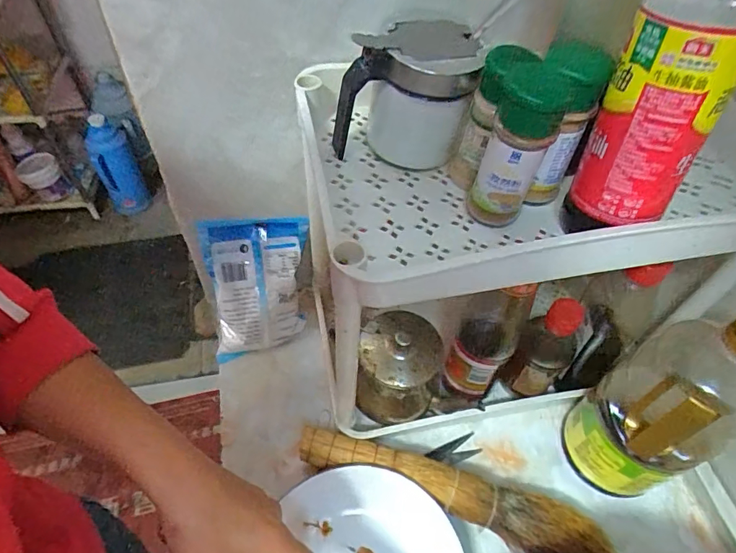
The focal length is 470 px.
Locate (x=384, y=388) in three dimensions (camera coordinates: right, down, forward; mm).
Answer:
(16, 106, 448)

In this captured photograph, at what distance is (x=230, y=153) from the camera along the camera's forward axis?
446 mm

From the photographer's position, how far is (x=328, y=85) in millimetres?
407

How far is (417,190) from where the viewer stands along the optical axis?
37.1 cm

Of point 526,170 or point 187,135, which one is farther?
point 187,135

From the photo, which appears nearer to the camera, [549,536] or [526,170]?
[526,170]

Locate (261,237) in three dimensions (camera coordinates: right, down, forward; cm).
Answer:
(-12.0, -4.4, 53.4)

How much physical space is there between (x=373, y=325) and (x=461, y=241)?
6.24 inches

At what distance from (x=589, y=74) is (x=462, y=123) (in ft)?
0.29

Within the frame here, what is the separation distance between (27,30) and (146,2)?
145.4 centimetres

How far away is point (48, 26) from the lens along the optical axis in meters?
1.45

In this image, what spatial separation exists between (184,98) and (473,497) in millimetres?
442

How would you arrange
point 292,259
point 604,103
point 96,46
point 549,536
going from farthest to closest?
1. point 96,46
2. point 292,259
3. point 549,536
4. point 604,103

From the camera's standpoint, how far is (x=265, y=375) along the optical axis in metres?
0.55

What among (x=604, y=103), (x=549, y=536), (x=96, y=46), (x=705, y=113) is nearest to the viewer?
(x=705, y=113)

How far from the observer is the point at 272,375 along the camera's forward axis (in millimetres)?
554

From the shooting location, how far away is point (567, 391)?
1.685 ft

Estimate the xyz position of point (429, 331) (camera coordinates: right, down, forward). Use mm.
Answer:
(61, 55, 465)

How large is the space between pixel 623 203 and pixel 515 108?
0.09m

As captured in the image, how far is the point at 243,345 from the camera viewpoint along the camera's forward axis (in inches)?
21.59

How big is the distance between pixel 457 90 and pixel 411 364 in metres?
0.24

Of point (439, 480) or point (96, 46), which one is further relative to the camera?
point (96, 46)

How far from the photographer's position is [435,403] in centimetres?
48.7
